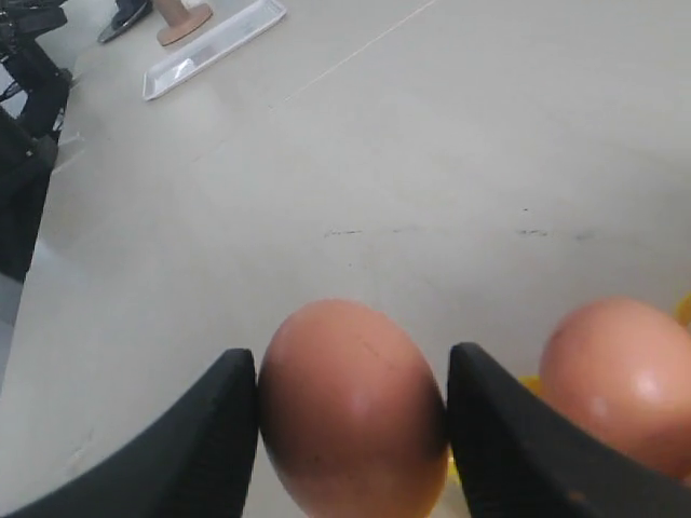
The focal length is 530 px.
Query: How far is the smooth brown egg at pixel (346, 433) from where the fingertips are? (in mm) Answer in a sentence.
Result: The separation between the fingertips and the smooth brown egg at pixel (346, 433) measures 20 mm.
